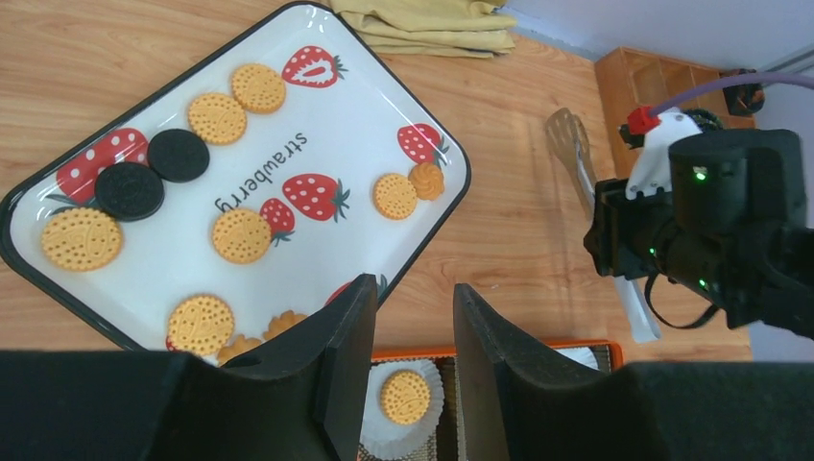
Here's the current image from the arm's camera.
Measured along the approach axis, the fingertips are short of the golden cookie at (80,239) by 0.10m.
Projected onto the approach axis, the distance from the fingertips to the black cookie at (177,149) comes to 0.19m.
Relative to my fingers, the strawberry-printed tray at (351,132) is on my left.
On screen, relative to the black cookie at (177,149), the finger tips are lower.
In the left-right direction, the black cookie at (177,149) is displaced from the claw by 0.20m to the left.
